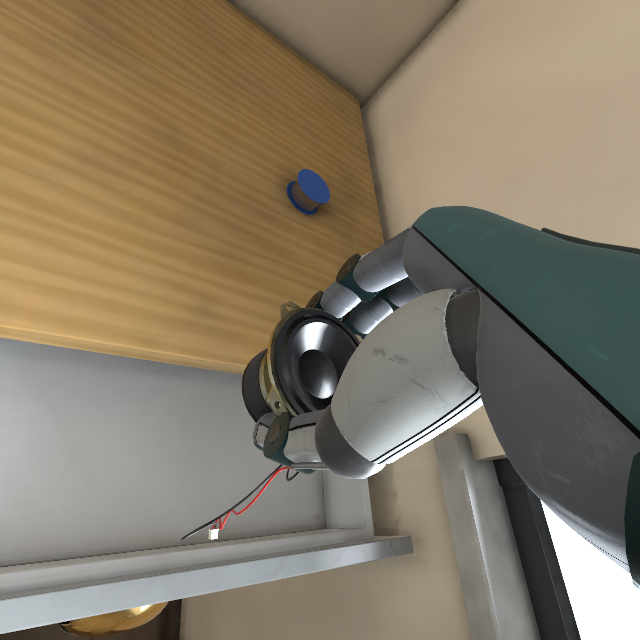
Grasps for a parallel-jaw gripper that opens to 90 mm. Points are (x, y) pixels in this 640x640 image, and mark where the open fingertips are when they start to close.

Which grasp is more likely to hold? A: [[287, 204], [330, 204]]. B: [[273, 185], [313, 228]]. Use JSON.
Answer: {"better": "A", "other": "slips"}

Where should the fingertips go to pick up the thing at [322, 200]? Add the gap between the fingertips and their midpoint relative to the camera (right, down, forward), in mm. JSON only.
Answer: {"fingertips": [[285, 174], [324, 215]], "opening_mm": 74, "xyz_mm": [-20, -171, 536]}

